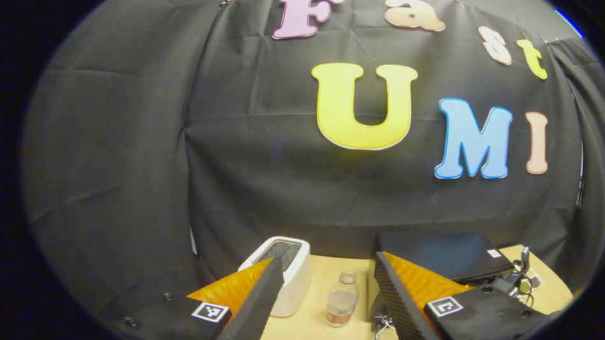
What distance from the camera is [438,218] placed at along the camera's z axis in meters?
0.60

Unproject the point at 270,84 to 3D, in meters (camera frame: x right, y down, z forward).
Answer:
(-0.121, -0.345, 0.670)

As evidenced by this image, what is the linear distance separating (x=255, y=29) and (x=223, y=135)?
530mm

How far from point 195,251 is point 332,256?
2.185 feet

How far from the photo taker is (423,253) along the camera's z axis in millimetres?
397

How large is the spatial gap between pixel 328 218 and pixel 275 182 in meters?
0.23

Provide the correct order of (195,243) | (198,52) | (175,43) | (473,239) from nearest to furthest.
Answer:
(473,239), (175,43), (198,52), (195,243)

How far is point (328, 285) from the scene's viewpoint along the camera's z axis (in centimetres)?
54.7

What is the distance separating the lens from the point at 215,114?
71.5cm

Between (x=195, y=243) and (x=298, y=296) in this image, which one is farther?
(x=195, y=243)

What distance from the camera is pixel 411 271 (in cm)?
9.9

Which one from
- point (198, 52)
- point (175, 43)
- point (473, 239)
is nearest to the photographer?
point (473, 239)

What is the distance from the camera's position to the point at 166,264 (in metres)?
0.58

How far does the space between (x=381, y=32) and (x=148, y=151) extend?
95.1cm

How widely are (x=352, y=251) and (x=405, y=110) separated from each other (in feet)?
1.99

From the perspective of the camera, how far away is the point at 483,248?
345 mm

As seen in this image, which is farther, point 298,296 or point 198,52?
point 198,52

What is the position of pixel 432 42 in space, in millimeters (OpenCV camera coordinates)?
(472, -547, 502)

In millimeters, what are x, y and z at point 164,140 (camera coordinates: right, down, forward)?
(-499, -116, 606)

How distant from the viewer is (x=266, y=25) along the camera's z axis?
648mm

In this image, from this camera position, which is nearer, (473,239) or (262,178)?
(473,239)

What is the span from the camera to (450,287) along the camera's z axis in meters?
0.07

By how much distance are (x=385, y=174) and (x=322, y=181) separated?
0.691 ft
